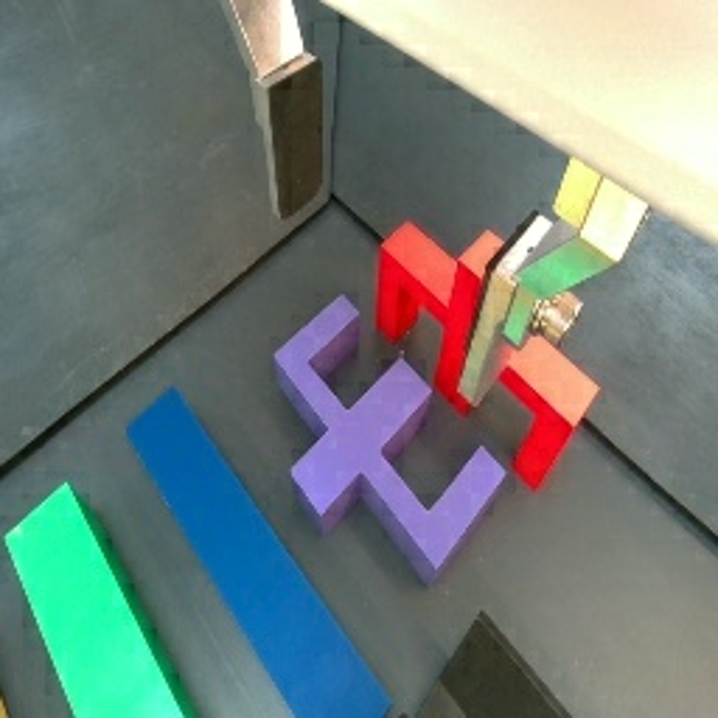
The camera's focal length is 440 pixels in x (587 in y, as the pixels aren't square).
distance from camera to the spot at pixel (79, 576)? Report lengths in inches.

Roughly 9.4 inches.

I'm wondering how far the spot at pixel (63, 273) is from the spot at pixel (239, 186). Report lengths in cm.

They're about 14.6 centimeters apart.

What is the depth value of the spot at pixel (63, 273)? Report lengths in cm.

31.3 centimeters.

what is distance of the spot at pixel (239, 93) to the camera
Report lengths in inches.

It's roughly 14.8 inches from the lens.

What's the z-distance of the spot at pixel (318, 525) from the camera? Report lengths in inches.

Roughly 11.0 inches from the viewpoint.

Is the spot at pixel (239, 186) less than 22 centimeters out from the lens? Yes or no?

no

